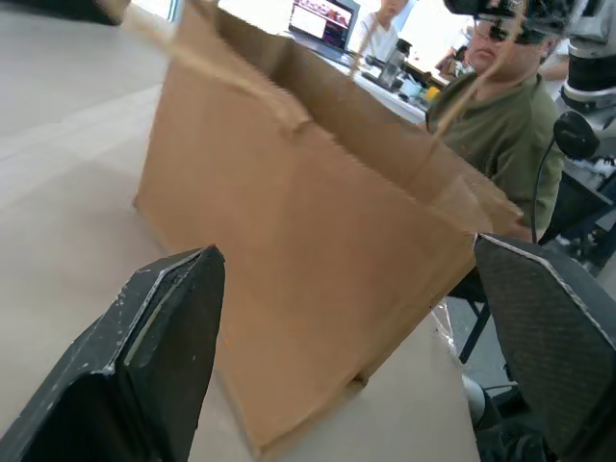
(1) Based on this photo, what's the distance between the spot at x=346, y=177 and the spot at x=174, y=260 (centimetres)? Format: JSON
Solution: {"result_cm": 8.1}
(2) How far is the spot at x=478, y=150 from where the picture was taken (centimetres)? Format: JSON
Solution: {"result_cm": 90.4}
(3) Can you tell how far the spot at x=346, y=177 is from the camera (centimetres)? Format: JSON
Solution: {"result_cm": 14.5}
